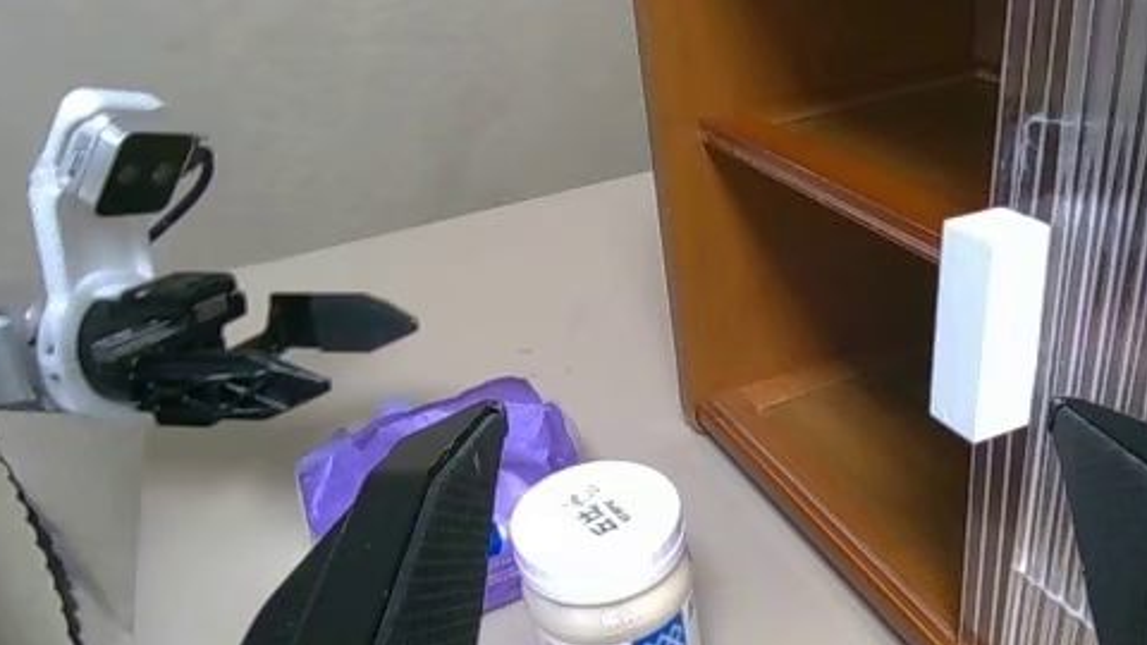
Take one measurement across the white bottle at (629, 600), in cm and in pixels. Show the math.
Physical size ~ 4.6 cm
Opposite edges: (534, 616), (692, 590)
Size in the image = sqrt((692 - 534)**2 + (616 - 590)**2) = 160 px
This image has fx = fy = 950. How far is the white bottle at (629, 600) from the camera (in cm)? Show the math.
Distance from the camera = focal length * physical size / size in the image = 950 * 4.6 / 160 = 27.3 cm
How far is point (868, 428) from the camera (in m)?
0.403
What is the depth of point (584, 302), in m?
0.563
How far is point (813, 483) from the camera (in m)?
0.371
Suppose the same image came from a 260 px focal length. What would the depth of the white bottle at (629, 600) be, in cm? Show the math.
Distance from the camera = focal length * physical size / size in the image = 260 * 4.6 / 160 = 7.5 cm
